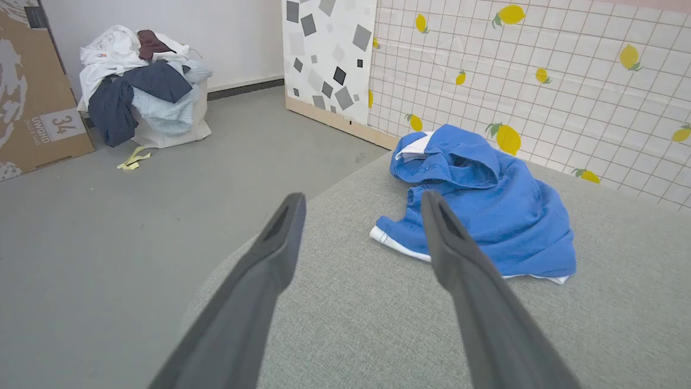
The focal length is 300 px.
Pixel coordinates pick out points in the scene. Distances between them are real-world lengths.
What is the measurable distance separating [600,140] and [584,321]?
31.13 inches

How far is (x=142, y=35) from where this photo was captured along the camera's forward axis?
3.576 feet

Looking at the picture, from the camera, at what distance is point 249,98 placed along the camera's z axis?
1835mm

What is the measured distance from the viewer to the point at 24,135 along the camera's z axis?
1055 mm

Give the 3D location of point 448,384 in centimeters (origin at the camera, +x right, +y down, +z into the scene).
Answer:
(7.3, 13.6, 21.0)

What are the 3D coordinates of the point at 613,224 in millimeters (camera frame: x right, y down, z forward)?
(326, 37, 340)

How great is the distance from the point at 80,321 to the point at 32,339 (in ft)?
0.305

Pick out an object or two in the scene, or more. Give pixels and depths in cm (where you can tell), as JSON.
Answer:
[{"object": "cardboard box", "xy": [11, 83]}, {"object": "garment", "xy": [486, 207], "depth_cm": 29.3}]

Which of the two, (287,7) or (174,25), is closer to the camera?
(287,7)

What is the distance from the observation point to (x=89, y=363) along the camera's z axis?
1.830 feet

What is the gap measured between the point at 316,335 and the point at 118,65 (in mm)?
1294

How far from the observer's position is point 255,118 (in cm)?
156.9

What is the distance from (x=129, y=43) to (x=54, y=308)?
94.0cm

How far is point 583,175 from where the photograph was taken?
32.87 inches

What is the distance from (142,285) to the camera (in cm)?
70.2

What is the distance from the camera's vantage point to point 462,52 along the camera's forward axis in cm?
91.2

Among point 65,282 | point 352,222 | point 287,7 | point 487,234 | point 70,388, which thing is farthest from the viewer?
point 287,7

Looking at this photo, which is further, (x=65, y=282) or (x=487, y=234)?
(x=65, y=282)
